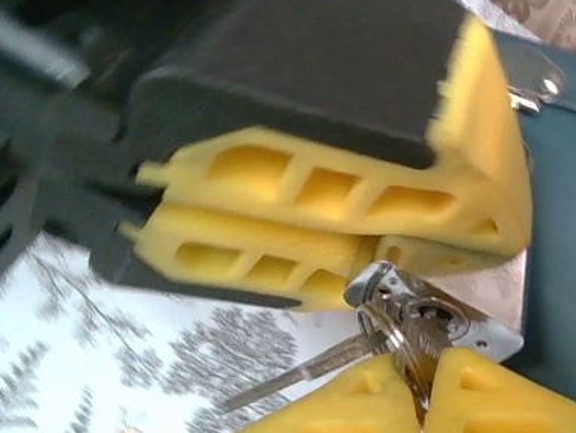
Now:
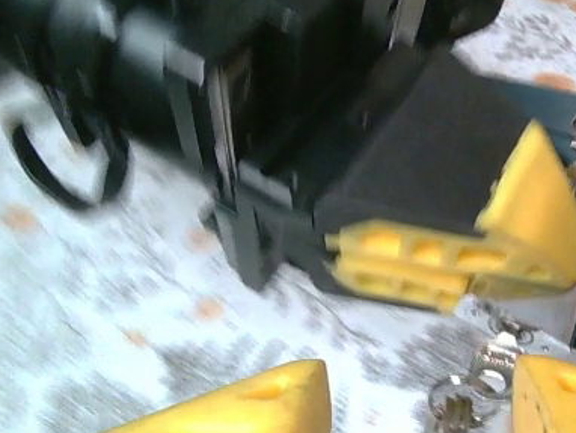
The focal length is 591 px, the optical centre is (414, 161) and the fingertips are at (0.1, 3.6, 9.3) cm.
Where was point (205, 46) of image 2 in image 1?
out of view
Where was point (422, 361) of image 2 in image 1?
[206, 355]
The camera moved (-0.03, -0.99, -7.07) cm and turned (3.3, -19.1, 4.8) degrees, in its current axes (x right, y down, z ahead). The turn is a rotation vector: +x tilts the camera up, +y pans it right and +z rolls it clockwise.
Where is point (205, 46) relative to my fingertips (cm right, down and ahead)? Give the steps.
In image 1: out of view, so can't triangulate
Depth by eye ≈ 11.8 cm
Right of the camera = (x - centre x) · depth / focal length = (205 - 414) · 11.8 / 591 = -4.2 cm
Down from the camera = (y - centre y) · depth / focal length = (46 - 161) · 11.8 / 591 = -2.3 cm
Offset = (right, down, depth) - fingertips = (-4.2, -2.3, 11.8) - (0.1, 3.6, 9.3) = (-4.3, -5.9, 2.5) cm
If I closed now, would that point be between the fingertips? no
